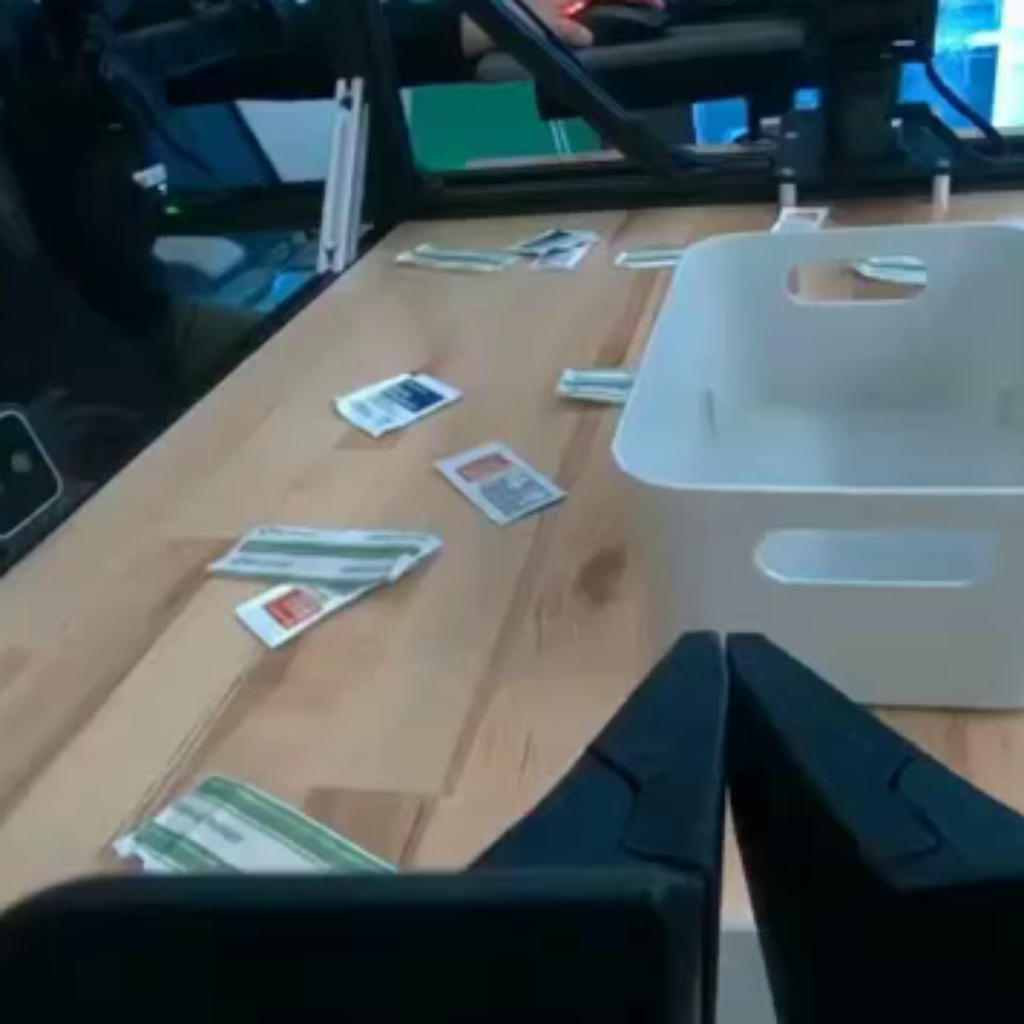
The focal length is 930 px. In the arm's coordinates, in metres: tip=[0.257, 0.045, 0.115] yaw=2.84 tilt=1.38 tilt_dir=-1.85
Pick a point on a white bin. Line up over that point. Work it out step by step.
White bin: pixel (887, 510)
Spot straight below the gripper: below the picture
Gap right in the picture ≈ 0.043 m
Gap up in the picture ≈ 0.111 m
Picture right, in the arm's axes = (cos(yaw), sin(yaw)) = (cos(2.84), sin(2.84)) = (-0.955, 0.297)
Picture up, in the arm's axes = (-sin(yaw), cos(yaw)) = (-0.297, -0.955)
Move = gap right * picture right + gap up * picture up = 0.043 * (-0.955, 0.297) + 0.111 * (-0.297, -0.955) = (-0.074, -0.093) m
Target = tip + move = (0.257, 0.045) + (-0.074, -0.093) = (0.183, -0.048) m
Length of the move = sqrt((-0.074)^2 + (-0.093)^2) = 0.119 m
Already lined up (within 0.02 m)? 0.119 >= 0.02, so no
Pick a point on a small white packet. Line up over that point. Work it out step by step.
Small white packet: pixel (401, 401)
Spot straight below the gripper: below the picture
Gap right in the picture ≈ -0.149 m
Gap up in the picture ≈ 0.345 m
Picture right, in the arm's axes = (cos(yaw), sin(yaw)) = (cos(2.84), sin(2.84)) = (-0.955, 0.297)
Picture up, in the arm's axes = (-sin(yaw), cos(yaw)) = (-0.297, -0.955)
Move = gap right * picture right + gap up * picture up = -0.149 * (-0.955, 0.297) + 0.345 * (-0.297, -0.955) = (0.040, -0.374) m
Target = tip + move = (0.257, 0.045) + (0.040, -0.374) = (0.297, -0.329) m
Length of the move = sqrt(0.040^2 + (-0.374)^2) = 0.376 m
Already lined up (within 0.02 m)? 0.376 >= 0.02, so no
